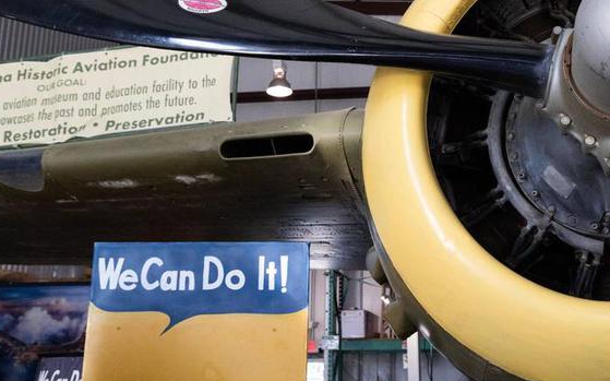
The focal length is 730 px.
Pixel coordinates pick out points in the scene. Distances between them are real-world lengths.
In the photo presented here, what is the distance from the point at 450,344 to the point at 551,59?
0.82m

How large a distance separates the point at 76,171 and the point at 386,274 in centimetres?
159

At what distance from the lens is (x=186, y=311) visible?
183 centimetres

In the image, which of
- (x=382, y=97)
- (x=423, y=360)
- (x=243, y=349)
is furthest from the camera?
(x=423, y=360)

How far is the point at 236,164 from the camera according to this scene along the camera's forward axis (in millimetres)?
2818

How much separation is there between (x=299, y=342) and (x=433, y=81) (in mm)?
1102

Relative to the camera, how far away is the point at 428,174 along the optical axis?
2.00 metres

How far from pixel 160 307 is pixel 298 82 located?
48.1 ft

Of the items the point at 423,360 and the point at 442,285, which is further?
the point at 423,360

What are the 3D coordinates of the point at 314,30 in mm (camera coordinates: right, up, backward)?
(30, 474, -2165)

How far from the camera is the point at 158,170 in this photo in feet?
9.76

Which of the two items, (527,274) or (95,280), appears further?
(527,274)

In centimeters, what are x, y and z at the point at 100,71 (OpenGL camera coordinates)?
(-102, 60, -377)

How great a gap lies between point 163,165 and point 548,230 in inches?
59.8

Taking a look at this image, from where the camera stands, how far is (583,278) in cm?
213

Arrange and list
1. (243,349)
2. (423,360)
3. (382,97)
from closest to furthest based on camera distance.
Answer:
1. (243,349)
2. (382,97)
3. (423,360)

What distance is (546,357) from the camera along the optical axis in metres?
1.77

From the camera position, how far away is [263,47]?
6.93 ft

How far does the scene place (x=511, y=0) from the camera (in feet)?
8.21

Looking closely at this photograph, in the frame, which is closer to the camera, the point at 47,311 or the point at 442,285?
the point at 442,285

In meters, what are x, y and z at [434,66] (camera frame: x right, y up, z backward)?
(0.36, 0.35, -2.02)

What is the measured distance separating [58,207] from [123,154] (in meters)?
0.83

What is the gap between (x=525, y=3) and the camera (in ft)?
8.17
